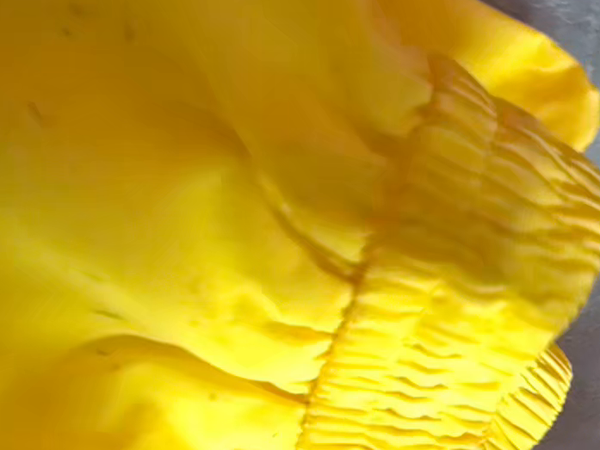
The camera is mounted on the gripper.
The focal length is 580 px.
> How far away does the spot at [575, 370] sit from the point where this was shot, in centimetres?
22.7 centimetres
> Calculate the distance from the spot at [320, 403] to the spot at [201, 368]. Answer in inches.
1.2 inches
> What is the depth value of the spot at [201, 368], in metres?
0.146 metres
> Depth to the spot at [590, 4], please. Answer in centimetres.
20.9 centimetres
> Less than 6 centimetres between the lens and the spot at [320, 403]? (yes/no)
no
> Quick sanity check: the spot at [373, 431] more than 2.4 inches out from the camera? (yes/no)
yes
